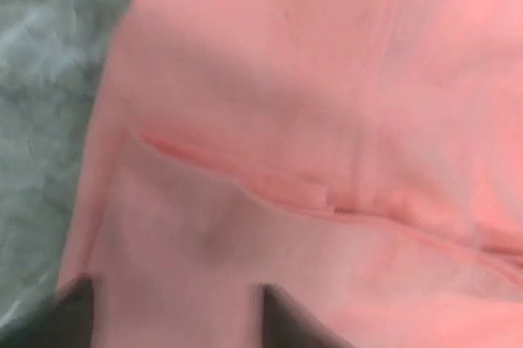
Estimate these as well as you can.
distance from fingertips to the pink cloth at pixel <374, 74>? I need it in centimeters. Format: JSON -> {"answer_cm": 12.2}
